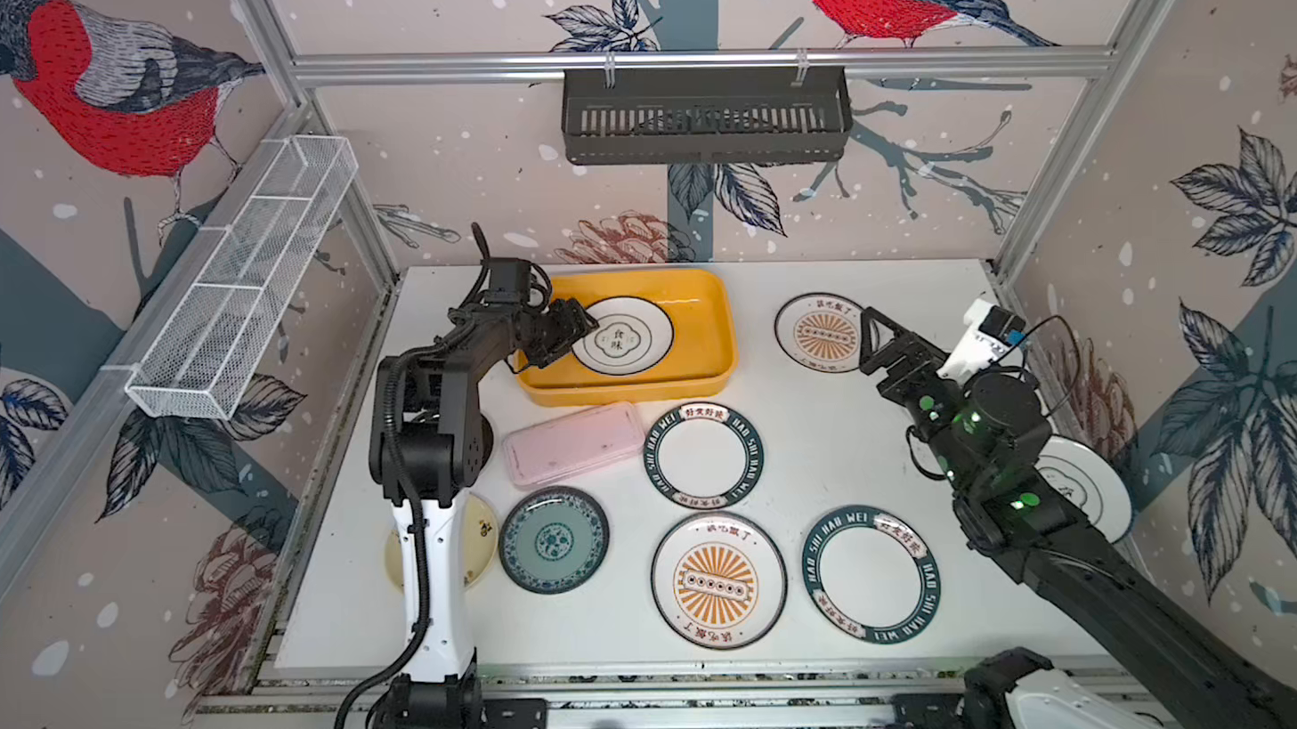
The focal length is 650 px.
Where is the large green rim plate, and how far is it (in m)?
(870, 571), 0.861 m
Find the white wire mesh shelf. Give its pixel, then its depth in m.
(198, 368), 0.703 m
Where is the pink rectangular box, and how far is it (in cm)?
(596, 437), 97.9 cm
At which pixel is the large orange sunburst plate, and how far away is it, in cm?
(719, 582), 85.2 cm
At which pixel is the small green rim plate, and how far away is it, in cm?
(701, 454), 97.4 cm
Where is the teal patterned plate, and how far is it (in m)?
(553, 539), 0.893 m
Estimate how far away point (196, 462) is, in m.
0.781
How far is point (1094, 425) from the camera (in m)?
1.022
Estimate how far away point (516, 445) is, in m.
0.962
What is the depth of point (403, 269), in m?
1.247
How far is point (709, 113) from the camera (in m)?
1.058
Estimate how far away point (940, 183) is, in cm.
113.3
